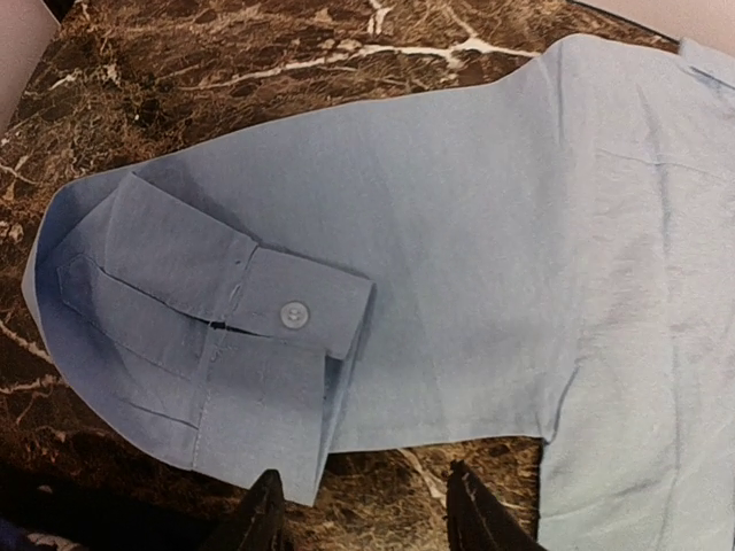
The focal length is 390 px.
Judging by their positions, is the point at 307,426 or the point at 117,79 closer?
the point at 307,426

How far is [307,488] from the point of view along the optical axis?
0.483ft

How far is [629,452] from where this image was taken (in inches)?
6.44

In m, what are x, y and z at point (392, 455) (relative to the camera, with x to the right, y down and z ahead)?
(0.016, 0.082, 0.170)

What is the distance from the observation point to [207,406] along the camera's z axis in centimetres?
15.9

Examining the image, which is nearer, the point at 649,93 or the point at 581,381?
the point at 581,381

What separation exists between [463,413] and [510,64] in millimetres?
215

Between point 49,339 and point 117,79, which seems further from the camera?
point 117,79

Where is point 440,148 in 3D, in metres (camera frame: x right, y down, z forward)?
(0.044, -0.068, 0.199)

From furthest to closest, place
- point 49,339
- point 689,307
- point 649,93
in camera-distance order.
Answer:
point 649,93
point 689,307
point 49,339

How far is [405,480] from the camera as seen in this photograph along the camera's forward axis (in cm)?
16.7

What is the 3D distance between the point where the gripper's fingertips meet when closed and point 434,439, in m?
0.09

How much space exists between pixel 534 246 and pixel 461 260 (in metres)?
0.04

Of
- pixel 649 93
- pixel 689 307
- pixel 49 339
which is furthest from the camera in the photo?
pixel 649 93

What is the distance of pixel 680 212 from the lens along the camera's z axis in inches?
7.36

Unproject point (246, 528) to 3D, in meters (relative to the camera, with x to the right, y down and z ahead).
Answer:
(-0.021, 0.048, 0.063)

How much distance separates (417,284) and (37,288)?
0.19 meters

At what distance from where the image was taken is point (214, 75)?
214 mm

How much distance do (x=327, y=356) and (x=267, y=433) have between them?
0.04 metres

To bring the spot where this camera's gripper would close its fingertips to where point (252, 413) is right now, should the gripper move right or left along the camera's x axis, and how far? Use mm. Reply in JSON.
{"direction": "left", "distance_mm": 47}

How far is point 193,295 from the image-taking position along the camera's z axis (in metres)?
0.17

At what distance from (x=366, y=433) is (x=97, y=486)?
15.3cm

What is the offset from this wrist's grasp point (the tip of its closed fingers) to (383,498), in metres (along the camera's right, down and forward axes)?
(0.009, 0.050, 0.073)

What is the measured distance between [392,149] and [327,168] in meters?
0.04

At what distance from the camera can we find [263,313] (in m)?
0.17

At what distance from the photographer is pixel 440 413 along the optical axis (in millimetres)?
171

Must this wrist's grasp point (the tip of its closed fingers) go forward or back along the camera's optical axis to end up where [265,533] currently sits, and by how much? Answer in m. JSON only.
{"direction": "back", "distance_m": 0.021}
